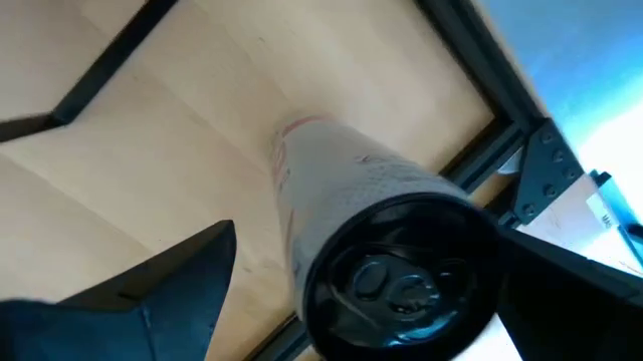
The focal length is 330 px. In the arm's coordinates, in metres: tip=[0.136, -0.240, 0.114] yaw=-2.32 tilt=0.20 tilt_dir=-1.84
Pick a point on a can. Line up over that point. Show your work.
Can: at (369, 210)
Spot straight below the gripper: (352, 236)
Gap right in the picture ≈ -0.003 m
Gap up in the picture ≈ 0.019 m
Picture right, in the arm's axes = (cos(yaw), sin(yaw)) = (cos(-2.32), sin(-2.32)) = (-0.681, -0.732)
Picture up, in the arm's axes = (-sin(yaw), cos(yaw)) = (0.732, -0.681)
Move = gap right * picture right + gap up * picture up = -0.003 * (-0.681, -0.732) + 0.019 * (0.732, -0.681) = (0.016, -0.011) m
Target = tip + move = (0.136, -0.240) + (0.016, -0.011) = (0.152, -0.251) m
Length of the move = sqrt(0.016^2 + (-0.011)^2) = 0.019 m
Lined up to begin with (within 0.02 m)? 0.019 < 0.02, so yes
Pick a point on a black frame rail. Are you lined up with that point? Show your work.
Black frame rail: at (520, 131)
Spot straight below the gripper: (352, 236)
Gap right in the picture ≈ 0.154 m
Gap up in the picture ≈ 0.019 m
Picture right, in the arm's axes = (cos(yaw), sin(yaw)) = (cos(-2.32), sin(-2.32)) = (-0.681, -0.732)
Picture up, in the arm's axes = (-sin(yaw), cos(yaw)) = (0.732, -0.681)
Move = gap right * picture right + gap up * picture up = 0.154 * (-0.681, -0.732) + 0.019 * (0.732, -0.681) = (-0.091, -0.126) m
Target = tip + move = (0.136, -0.240) + (-0.091, -0.126) = (0.045, -0.366) m
Length of the move = sqrt((-0.091)^2 + (-0.126)^2) = 0.155 m
Lined up (within 0.02 m)? 0.155 >= 0.02, so no
